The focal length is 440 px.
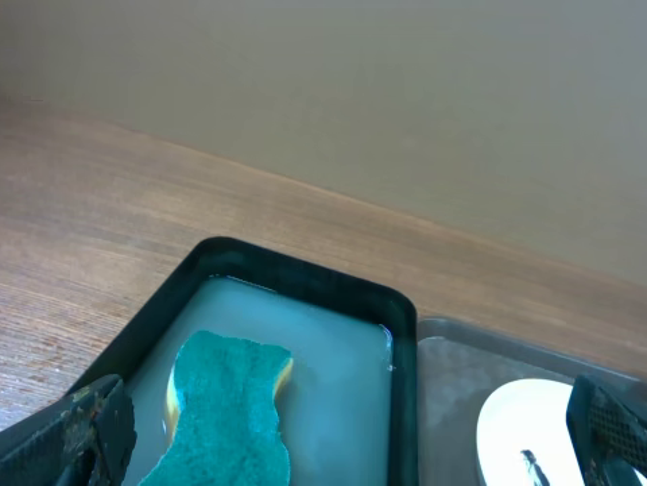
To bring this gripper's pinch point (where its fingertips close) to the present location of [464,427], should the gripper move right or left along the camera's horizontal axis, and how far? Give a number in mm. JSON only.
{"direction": "right", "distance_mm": 99}

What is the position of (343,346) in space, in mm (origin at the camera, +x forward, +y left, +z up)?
(352, -16, -83)

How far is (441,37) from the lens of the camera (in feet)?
1.696

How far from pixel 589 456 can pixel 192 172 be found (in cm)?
54.6

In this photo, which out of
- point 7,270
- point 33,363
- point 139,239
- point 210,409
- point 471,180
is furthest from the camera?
point 471,180

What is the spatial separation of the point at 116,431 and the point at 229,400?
16.8 cm

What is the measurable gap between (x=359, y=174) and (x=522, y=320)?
28.9cm

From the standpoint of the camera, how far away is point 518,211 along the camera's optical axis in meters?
0.600

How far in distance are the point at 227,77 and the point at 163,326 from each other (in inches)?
15.20

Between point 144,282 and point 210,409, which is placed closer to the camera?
point 210,409

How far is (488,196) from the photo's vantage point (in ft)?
1.962

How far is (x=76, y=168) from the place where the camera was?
1.644ft

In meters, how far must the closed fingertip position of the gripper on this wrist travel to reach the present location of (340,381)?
0.236

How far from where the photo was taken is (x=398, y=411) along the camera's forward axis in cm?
30.1

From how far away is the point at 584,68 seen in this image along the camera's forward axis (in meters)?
0.504

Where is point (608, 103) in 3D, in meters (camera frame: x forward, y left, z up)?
(0.517, -0.354, 0.173)

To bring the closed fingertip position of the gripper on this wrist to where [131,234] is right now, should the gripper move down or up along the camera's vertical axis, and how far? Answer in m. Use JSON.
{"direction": "up", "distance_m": 0.042}

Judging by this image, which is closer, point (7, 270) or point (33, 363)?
point (33, 363)

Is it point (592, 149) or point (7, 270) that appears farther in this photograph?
point (592, 149)

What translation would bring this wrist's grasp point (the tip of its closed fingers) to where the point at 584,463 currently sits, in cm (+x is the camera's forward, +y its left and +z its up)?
(-0.9, -4.9, -1.1)

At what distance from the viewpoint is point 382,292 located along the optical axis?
0.372m

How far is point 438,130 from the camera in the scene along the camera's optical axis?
0.569 metres

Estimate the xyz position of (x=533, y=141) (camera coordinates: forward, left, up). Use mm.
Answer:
(553, -274, 133)

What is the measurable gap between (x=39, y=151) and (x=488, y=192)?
1.826 feet

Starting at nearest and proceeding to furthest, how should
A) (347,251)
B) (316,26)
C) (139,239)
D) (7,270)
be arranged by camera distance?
(7,270) < (139,239) < (347,251) < (316,26)

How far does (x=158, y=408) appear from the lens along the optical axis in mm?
268

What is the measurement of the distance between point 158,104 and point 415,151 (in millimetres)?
360
